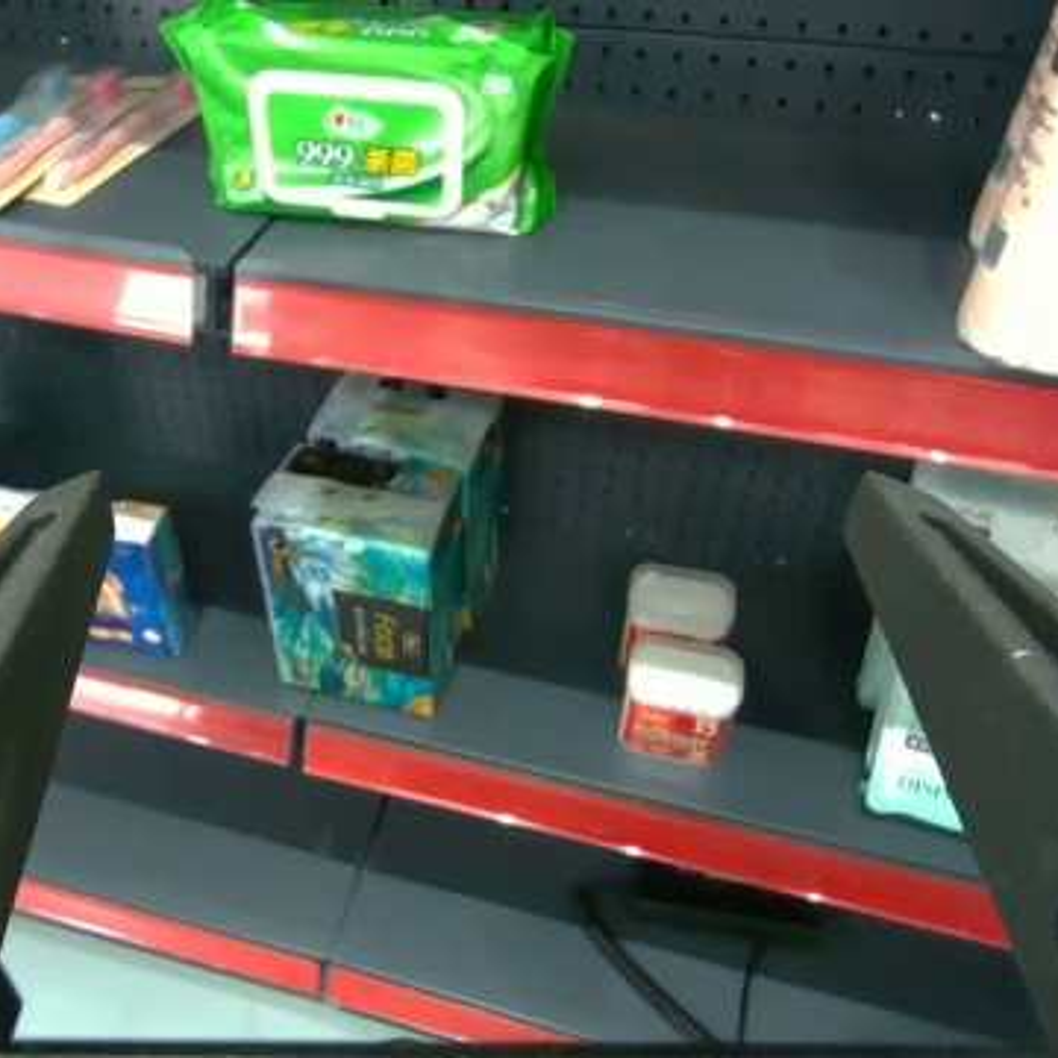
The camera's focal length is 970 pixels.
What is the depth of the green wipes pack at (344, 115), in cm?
52.3
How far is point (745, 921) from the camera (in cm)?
98.6
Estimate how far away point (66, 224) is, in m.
0.55
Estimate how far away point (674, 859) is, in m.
0.72
